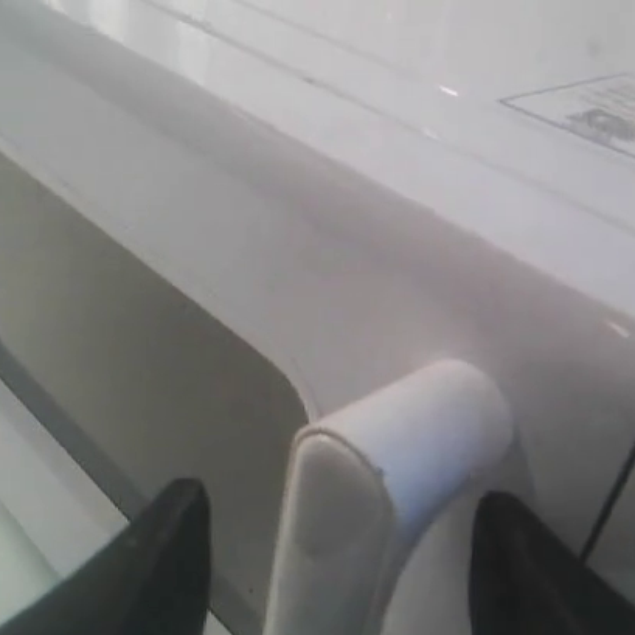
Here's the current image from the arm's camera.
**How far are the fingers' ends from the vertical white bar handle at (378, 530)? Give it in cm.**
2.3 centimeters

